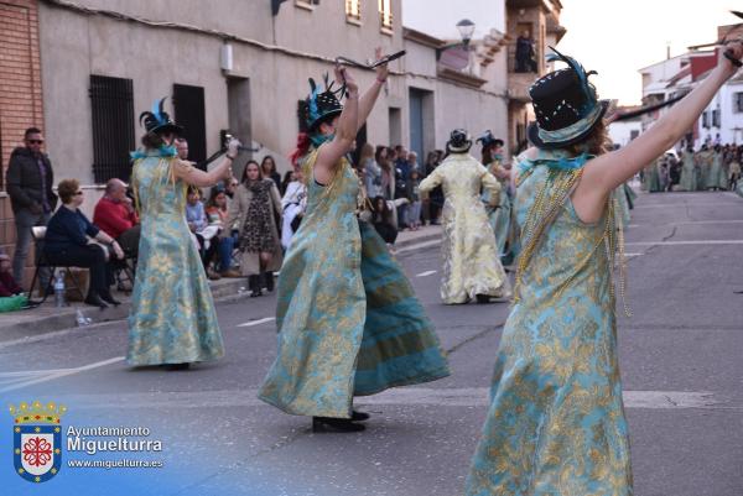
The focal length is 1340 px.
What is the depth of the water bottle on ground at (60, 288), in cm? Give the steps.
Opposite edges: (59, 268), (59, 307)
Real span ≈ 40.9 cm
Span in pixels = 307 - 268 = 39 px
Distance from the camera = focal length · real span / span in pixels = 1340 · 40.9 / 39 = 1405.3 cm
